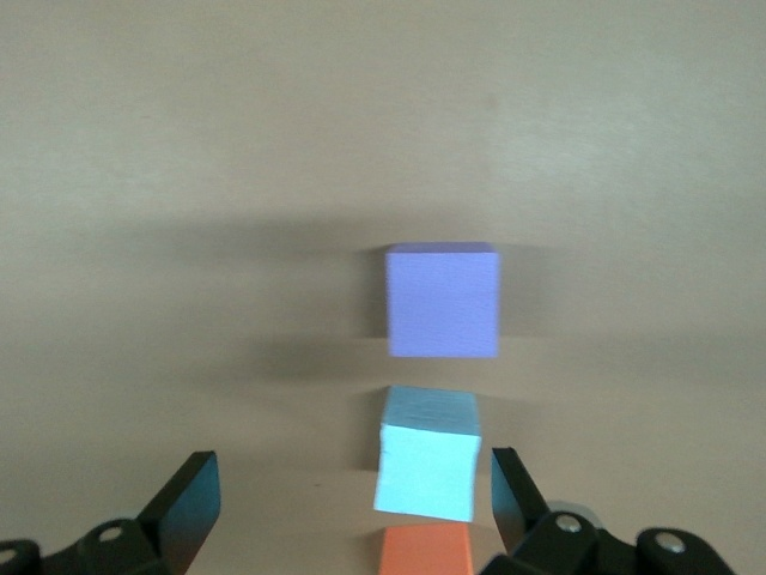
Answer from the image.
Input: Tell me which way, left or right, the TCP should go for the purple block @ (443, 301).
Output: My answer: right.
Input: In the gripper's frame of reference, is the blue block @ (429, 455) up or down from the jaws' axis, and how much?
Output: For the arm to point straight at the blue block @ (429, 455), its up/down shift in the gripper's own frame is 5.3 cm down.
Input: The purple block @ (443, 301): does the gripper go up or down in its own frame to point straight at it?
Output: For pointing at the purple block @ (443, 301), the required vertical shift in the gripper frame is up.
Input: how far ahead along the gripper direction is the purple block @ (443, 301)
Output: 9.2 cm from the fingertips.
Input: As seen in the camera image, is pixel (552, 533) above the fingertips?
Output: No.
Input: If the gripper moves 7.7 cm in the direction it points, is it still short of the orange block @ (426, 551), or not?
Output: Yes
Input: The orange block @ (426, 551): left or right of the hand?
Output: My answer: right.
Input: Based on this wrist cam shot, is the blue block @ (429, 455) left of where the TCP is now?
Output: No
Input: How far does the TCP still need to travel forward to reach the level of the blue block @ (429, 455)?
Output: Around 10.8 cm to go.
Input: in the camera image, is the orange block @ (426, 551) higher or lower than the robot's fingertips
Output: The orange block @ (426, 551) is lower in the camera image.
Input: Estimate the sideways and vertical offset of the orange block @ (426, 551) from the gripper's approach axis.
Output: Move the gripper 4.2 cm right and 14.8 cm down.
